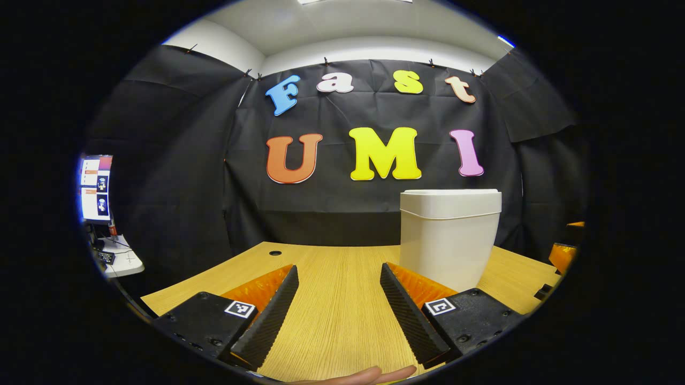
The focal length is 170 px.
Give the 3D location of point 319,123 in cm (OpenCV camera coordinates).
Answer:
(-10.7, -43.4, 79.4)

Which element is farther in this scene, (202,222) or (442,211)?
(202,222)

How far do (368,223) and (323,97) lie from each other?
0.794 m

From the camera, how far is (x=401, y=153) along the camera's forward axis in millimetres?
728

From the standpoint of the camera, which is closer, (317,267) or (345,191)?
(317,267)

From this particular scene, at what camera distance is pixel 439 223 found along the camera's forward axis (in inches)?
9.01

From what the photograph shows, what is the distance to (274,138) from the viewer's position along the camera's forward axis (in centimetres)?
80.2

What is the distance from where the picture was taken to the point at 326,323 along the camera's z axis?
23.1 cm

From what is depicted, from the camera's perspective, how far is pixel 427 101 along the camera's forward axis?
0.719 metres

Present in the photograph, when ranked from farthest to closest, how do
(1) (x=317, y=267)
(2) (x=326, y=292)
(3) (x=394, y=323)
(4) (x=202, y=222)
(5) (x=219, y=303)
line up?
(4) (x=202, y=222)
(1) (x=317, y=267)
(2) (x=326, y=292)
(3) (x=394, y=323)
(5) (x=219, y=303)

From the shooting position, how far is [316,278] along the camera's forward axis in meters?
0.414

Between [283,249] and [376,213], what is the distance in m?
0.414

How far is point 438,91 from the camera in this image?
2.325 ft

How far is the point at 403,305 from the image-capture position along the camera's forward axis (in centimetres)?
8.4

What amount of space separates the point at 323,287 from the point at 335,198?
1.451 ft

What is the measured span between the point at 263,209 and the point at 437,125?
101.1cm

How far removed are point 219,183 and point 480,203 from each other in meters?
1.026

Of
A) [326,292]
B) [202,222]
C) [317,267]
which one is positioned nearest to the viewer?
[326,292]

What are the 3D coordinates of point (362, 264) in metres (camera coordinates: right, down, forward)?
(0.072, 0.243, 0.510)

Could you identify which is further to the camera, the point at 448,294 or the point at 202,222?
the point at 202,222

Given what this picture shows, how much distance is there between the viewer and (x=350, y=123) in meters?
0.763

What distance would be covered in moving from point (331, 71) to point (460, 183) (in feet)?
3.480

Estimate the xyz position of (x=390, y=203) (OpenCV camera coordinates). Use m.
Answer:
(0.214, 0.029, 0.708)
